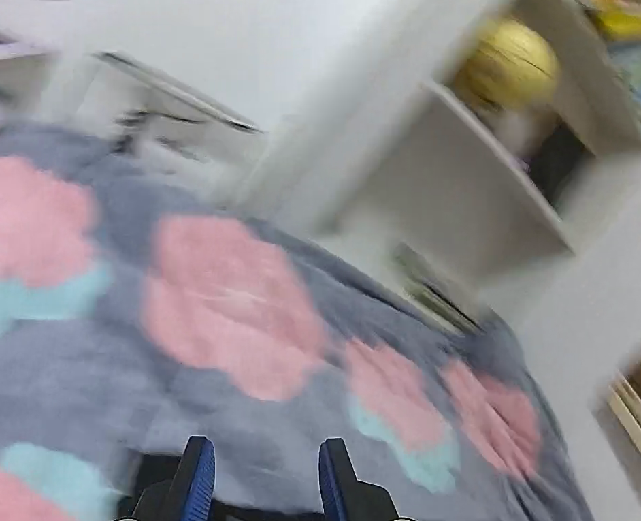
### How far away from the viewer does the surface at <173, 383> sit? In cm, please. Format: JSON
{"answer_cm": 35.2}

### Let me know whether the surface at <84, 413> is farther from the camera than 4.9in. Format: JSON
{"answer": true}

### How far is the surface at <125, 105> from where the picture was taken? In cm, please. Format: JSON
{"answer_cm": 64.3}

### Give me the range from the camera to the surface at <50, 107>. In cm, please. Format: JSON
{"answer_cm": 65.9}

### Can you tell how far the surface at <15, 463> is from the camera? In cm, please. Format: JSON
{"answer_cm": 18.8}

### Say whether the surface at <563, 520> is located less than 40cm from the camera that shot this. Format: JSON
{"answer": false}

